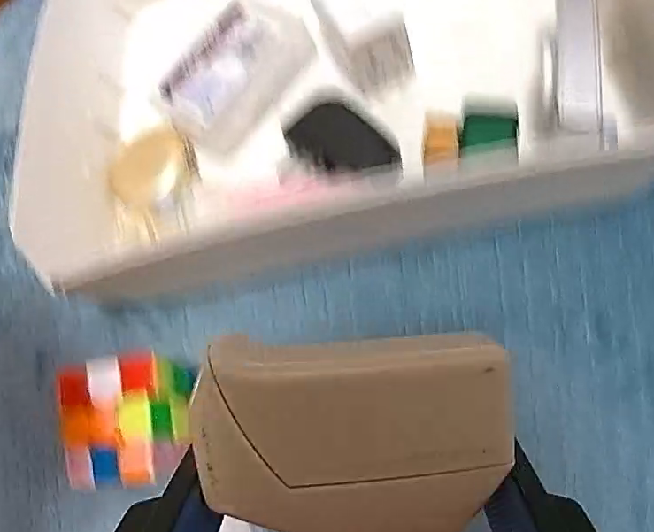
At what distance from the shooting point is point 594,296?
8.90 inches

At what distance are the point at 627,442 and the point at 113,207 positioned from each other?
0.979 ft

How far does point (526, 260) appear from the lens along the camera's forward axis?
239mm

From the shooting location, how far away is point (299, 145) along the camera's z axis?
0.881 feet

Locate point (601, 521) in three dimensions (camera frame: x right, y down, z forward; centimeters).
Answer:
(11.9, 11.0, 19.7)

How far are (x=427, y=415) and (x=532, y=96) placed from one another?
22.5 cm

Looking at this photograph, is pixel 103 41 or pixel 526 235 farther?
pixel 103 41

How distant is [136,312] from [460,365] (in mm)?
240

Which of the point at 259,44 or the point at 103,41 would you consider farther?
the point at 103,41

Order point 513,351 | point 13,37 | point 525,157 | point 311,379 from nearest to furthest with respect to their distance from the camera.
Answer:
point 311,379 → point 525,157 → point 513,351 → point 13,37

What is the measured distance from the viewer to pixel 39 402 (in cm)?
29.5

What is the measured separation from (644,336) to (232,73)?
0.792ft

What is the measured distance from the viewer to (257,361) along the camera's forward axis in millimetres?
91

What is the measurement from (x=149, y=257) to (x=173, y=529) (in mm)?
171

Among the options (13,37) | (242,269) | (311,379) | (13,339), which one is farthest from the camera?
(13,37)

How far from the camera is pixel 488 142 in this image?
0.775ft

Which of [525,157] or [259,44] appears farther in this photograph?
[259,44]

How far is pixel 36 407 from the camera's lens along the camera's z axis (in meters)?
0.295

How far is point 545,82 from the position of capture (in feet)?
0.847

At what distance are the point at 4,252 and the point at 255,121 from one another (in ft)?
0.663

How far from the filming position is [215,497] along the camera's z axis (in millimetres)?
90

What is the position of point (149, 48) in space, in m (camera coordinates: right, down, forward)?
(-0.125, -0.153, 0.348)

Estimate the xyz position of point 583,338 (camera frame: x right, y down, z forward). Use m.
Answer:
(0.114, 0.031, 0.222)
